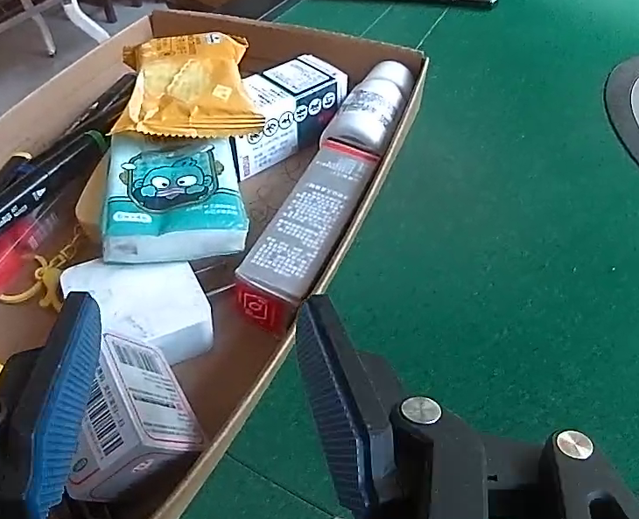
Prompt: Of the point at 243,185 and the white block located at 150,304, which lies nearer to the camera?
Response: white block located at 150,304

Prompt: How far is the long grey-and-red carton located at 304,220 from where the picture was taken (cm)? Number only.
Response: 21.4

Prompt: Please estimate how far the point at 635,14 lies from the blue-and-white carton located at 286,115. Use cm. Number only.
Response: 38.7

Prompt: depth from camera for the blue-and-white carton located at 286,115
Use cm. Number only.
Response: 26.3

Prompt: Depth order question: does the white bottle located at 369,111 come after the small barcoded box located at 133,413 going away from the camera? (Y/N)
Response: Y

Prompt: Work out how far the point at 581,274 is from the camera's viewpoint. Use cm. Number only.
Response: 22.7

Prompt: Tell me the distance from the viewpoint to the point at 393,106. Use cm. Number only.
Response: 26.6

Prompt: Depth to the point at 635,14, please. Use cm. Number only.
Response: 41.1

